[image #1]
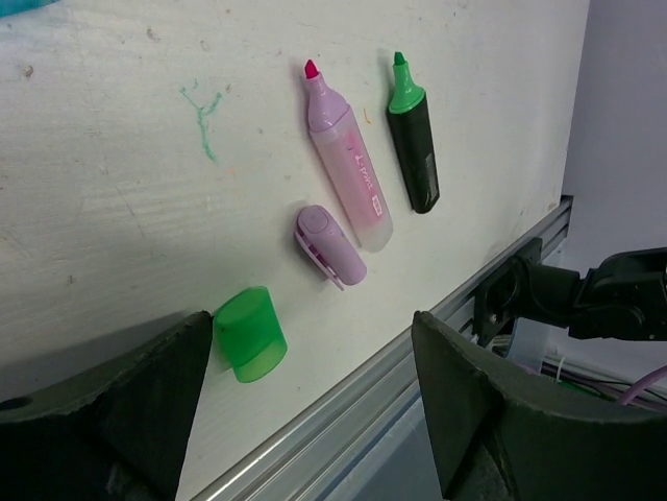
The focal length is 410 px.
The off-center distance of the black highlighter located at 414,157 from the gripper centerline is 0.05 meters to the right.
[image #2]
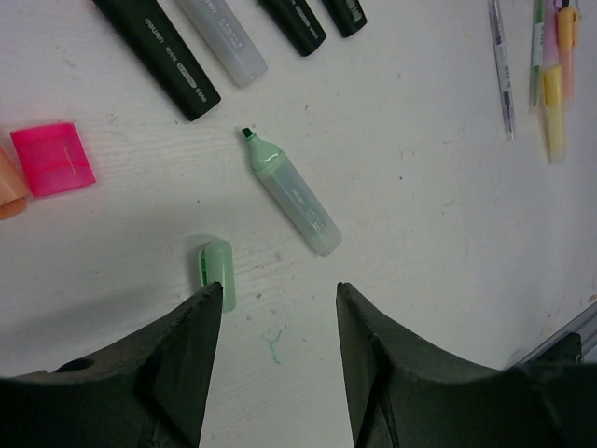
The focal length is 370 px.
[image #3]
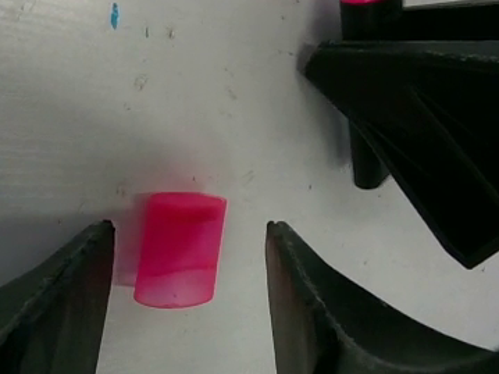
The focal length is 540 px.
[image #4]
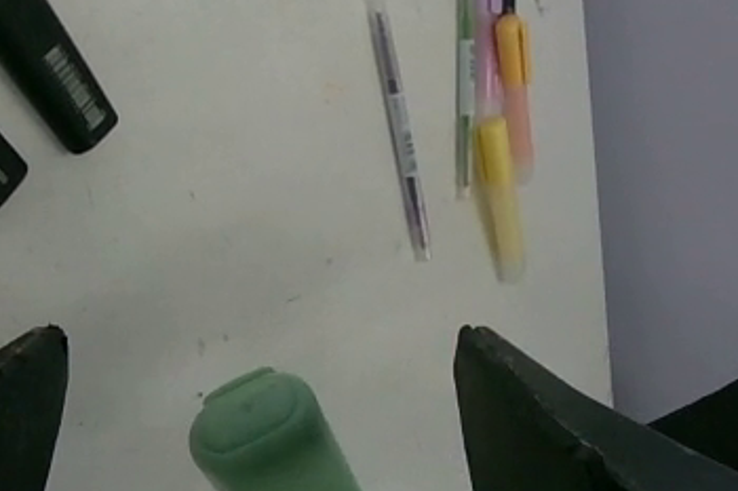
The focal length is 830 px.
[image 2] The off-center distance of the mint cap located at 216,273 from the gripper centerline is 0.04 meters to the left.
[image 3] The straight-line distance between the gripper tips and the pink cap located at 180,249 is 0.01 meters.
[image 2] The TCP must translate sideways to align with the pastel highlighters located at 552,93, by 0.30 meters to the right.
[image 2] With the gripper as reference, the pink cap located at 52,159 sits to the left.
